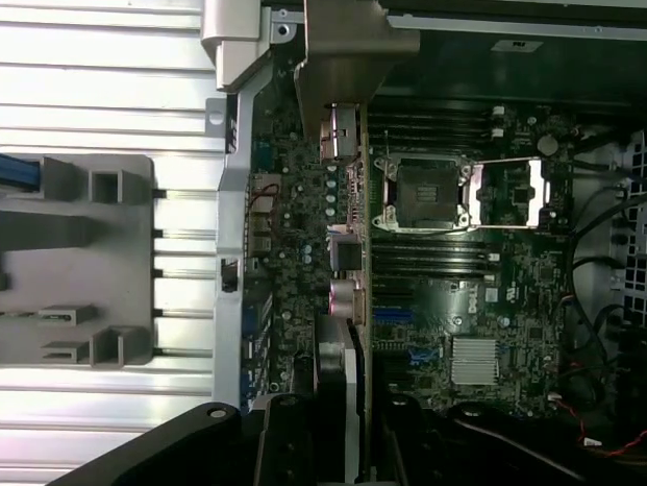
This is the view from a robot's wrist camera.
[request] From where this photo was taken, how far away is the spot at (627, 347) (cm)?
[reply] 34.8 centimeters
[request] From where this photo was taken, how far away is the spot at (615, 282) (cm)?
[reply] 40.9 centimeters
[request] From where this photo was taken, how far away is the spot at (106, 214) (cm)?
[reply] 39.7 centimeters
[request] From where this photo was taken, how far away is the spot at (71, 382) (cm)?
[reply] 40.3 centimeters
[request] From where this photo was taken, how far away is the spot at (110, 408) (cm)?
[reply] 40.3 centimeters
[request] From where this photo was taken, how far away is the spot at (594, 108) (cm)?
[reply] 39.7 centimeters
